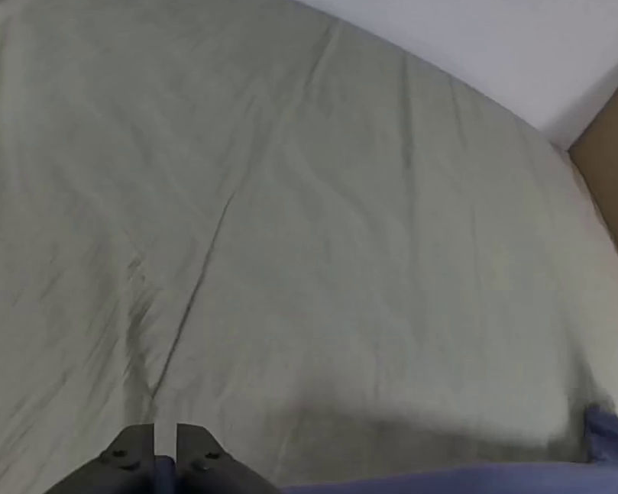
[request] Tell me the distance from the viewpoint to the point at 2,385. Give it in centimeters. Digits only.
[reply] 18.8
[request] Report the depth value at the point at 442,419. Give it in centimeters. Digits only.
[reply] 32.9
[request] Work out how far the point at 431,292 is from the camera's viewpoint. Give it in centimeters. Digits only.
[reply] 41.1
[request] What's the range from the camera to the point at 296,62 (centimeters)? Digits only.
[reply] 58.8
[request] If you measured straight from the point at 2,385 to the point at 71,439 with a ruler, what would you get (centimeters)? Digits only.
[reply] 5.0
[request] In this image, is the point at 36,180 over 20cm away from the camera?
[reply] Yes.
